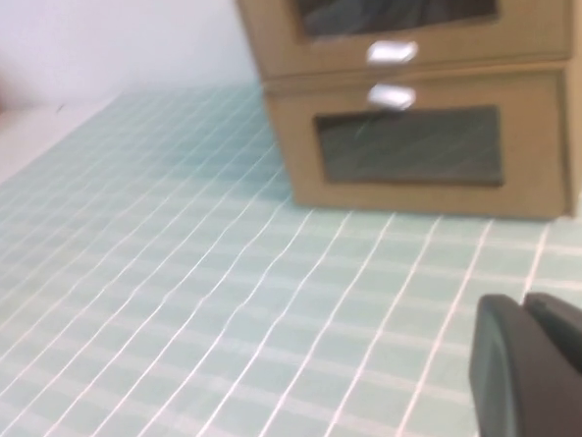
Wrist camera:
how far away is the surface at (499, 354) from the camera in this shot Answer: about 8.5 cm
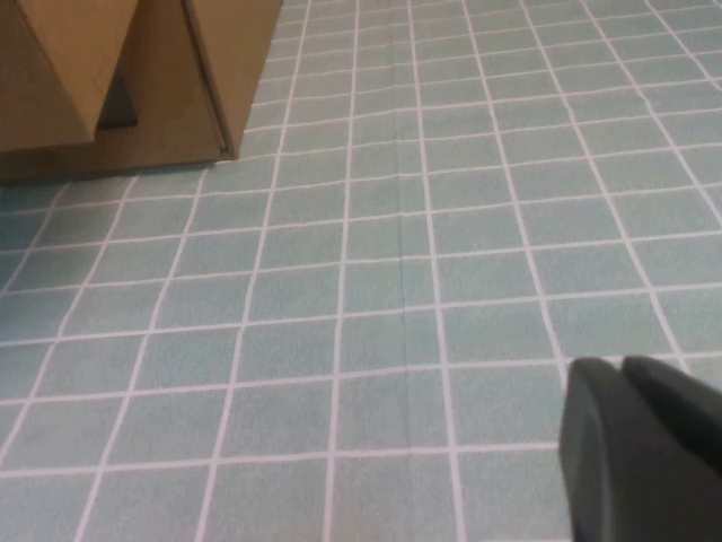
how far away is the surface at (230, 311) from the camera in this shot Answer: about 34.6 cm
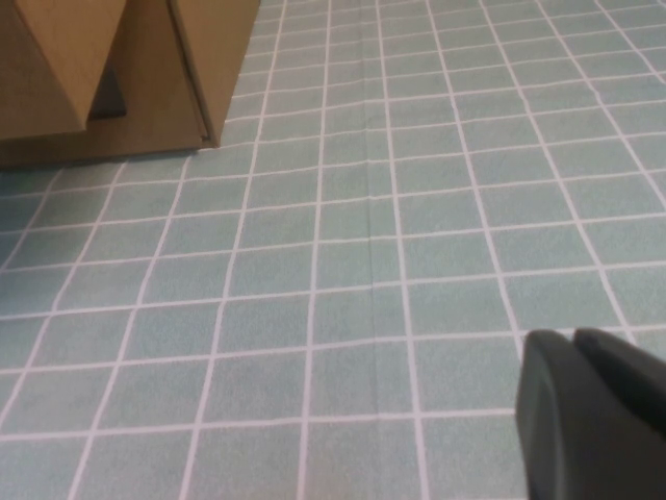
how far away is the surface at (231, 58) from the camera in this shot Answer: about 52.3 cm
